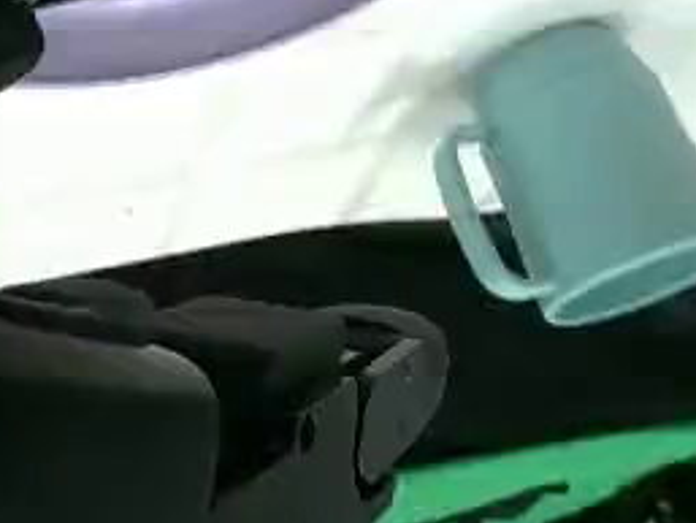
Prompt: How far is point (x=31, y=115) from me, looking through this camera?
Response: 33.6 cm

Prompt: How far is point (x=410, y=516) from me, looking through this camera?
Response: 97.9 cm

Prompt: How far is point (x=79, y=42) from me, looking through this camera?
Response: 27.1 cm

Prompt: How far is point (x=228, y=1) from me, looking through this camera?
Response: 28.3 cm

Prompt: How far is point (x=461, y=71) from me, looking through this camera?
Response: 41.2 cm

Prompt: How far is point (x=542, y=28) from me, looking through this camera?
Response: 40.0 cm

